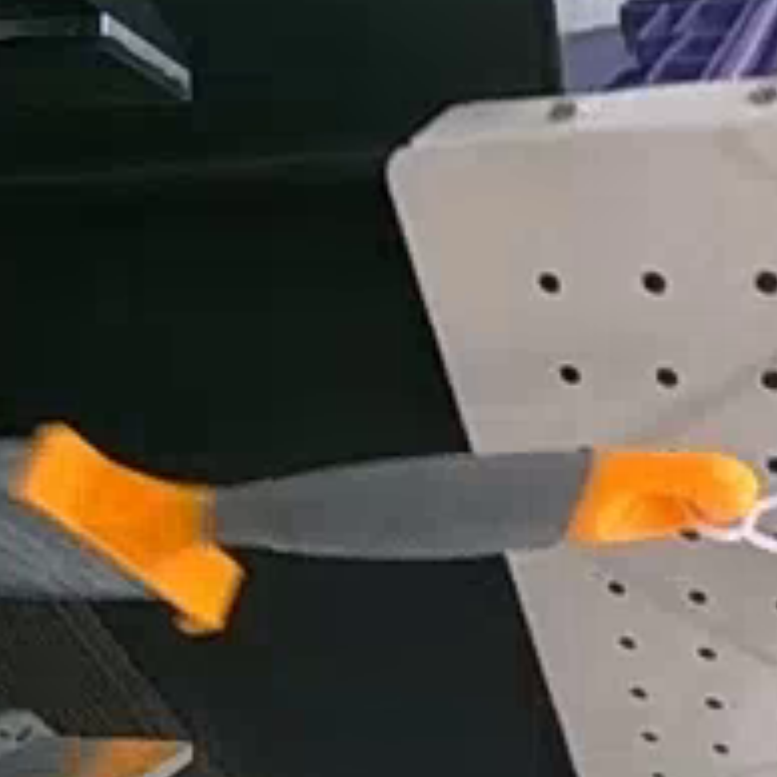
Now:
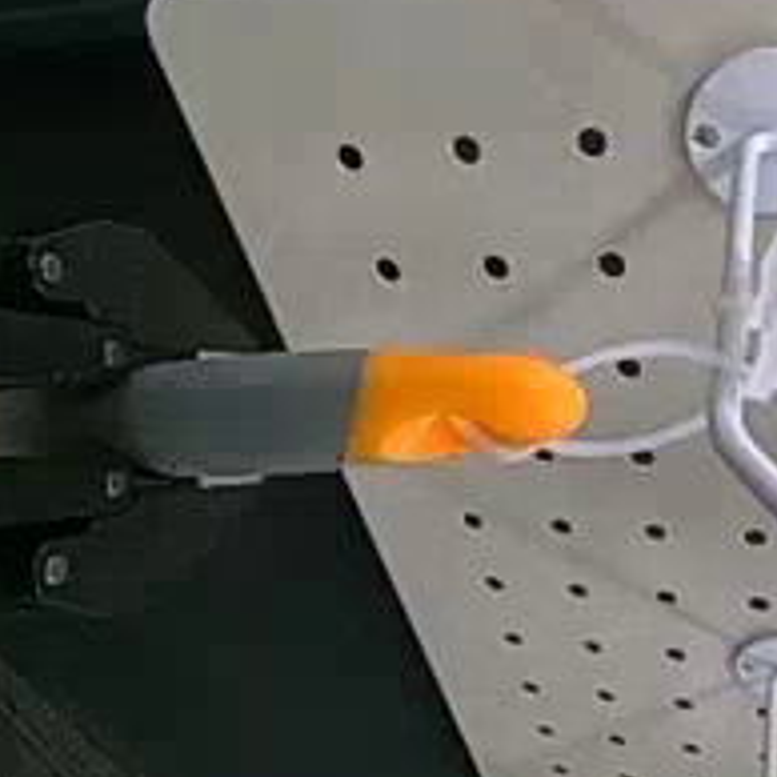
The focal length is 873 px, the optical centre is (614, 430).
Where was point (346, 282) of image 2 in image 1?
[531, 383]
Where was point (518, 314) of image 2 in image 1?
[685, 417]
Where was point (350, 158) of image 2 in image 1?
[549, 284]
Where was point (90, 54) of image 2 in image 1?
[322, 185]
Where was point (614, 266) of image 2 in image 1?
[775, 381]
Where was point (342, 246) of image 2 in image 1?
[530, 353]
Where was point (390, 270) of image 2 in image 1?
[572, 375]
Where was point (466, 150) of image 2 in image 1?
[654, 282]
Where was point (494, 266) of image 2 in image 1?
[665, 376]
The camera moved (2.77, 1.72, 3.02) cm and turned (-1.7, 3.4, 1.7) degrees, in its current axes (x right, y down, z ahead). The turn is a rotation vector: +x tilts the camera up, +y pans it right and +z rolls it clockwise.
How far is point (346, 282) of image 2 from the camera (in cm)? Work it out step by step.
In image 1: (531, 383)
Lens distortion: small
Without the rotation = (531, 383) rotated by (1.7, -3.4, -1.7) degrees = (476, 360)
Shift in x = 476 − 346 = 130 px
Pixels from centre = 476 − 614 = -138 px
Depth = (focal length × move right − pixels from centre × move ahead) / shift = (873 × 2.77 − (-138) × 3.02) / 130 = (2418.21 − (-416.76)) / 130 = 2834.97 / 130 = 21.8 cm
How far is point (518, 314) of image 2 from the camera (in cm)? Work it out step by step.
In image 1: (685, 417)
Lens distortion: small
Without the rotation = (685, 417) rotated by (1.7, -3.4, -1.7) degrees = (632, 390)
Shift in x = 632 − 518 = 114 px
Pixels from centre = 632 − 614 = 18 px
Depth = (focal length × move right − pixels from centre × move ahead) / shift = (873 × 2.77 − 18 × 3.02) / 114 = (2418.21 − 54.36) / 114 = 2363.85 / 114 = 20.7 cm
